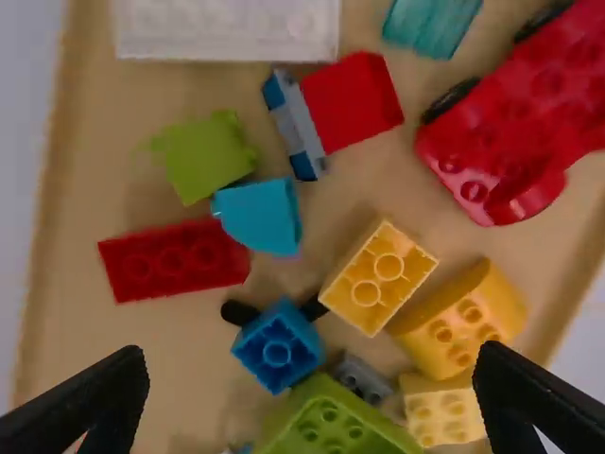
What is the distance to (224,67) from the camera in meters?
0.176

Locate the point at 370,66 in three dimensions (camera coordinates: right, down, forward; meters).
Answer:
(0.025, -0.069, 0.154)

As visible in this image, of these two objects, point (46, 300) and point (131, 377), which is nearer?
point (131, 377)

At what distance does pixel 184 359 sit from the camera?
21.7cm

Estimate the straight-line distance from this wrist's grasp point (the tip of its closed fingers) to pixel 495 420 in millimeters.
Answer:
45

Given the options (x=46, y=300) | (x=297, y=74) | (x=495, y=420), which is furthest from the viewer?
(x=46, y=300)

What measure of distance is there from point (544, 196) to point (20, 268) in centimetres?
28.0

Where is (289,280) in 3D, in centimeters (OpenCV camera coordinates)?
(-1.1, 2.7, 20.1)

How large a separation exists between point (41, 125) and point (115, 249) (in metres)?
0.084

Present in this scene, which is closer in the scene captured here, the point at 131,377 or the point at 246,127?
the point at 131,377

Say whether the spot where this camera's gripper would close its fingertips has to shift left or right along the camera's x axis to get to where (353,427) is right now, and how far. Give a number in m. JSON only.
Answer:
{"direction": "right", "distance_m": 0.020}

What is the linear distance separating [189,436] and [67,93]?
20.8 cm

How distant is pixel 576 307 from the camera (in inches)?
7.42

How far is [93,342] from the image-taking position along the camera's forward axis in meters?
0.221

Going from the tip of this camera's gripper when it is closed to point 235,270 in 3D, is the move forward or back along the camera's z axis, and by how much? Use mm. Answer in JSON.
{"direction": "forward", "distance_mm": 86}

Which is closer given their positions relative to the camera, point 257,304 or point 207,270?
point 207,270

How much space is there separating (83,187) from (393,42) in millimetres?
175

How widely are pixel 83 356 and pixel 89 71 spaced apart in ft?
0.537

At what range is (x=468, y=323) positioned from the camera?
0.179m

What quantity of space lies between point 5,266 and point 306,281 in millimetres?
179

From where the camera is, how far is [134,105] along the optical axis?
0.612ft

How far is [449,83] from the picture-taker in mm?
175

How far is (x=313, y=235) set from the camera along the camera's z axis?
195 millimetres

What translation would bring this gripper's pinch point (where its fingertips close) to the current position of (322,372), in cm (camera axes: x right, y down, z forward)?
(0.6, 4.6, 11.4)

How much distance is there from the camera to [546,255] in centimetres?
19.0

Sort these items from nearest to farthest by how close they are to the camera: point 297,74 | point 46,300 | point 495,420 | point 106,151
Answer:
1. point 495,420
2. point 297,74
3. point 106,151
4. point 46,300

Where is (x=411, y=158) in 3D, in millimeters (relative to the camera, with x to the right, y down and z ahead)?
(50, -36, 184)
